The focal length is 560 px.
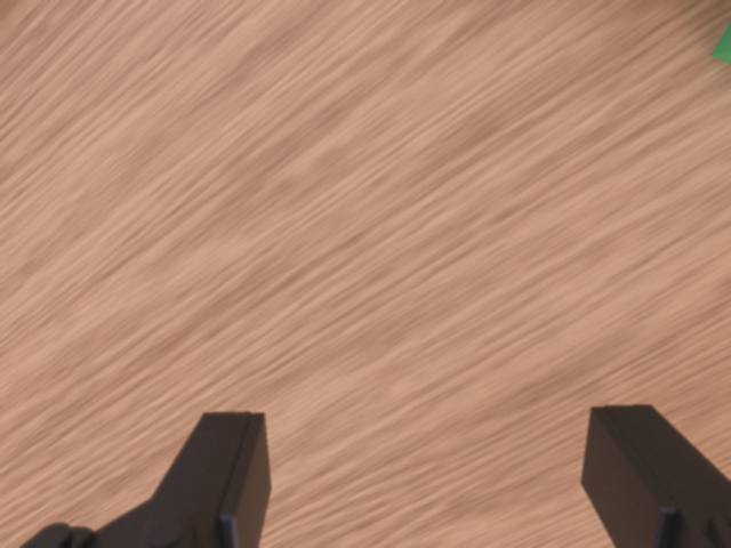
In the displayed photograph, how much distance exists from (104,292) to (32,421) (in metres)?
0.080

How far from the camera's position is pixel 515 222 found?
0.688 ft

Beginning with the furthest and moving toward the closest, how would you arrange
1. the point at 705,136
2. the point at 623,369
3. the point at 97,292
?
the point at 97,292
the point at 623,369
the point at 705,136

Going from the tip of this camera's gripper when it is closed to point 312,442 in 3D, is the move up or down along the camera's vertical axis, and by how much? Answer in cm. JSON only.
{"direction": "down", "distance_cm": 4.0}

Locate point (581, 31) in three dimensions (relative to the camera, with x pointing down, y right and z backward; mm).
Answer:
(-83, 74, -190)

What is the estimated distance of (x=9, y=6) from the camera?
0.700ft

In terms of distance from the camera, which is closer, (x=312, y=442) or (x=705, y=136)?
(x=705, y=136)

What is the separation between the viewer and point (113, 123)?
220mm

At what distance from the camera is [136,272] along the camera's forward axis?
9.31 inches

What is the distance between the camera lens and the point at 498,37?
19.4 cm

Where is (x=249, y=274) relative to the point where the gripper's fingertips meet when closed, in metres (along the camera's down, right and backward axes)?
(-0.034, -0.060, -0.120)

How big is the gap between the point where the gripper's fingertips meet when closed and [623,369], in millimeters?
141

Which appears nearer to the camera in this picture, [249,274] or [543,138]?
[543,138]

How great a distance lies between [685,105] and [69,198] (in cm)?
23.8

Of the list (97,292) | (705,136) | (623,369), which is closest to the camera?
(705,136)

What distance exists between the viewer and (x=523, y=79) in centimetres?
19.6

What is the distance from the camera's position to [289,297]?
0.230 m

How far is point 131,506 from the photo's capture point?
0.887ft

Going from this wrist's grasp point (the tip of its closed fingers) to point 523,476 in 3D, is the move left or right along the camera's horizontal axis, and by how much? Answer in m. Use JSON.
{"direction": "right", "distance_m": 0.055}

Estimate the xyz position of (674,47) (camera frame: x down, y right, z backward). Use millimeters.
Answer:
(-76, 104, -187)

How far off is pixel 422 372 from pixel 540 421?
53 millimetres

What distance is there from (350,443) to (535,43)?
17.5cm

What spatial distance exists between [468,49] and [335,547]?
0.730 feet

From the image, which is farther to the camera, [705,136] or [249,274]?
[249,274]

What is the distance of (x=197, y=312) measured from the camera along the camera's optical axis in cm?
23.8

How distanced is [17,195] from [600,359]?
24.8 centimetres

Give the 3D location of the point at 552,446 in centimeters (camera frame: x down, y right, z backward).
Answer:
(7.2, 7.8, -23.2)
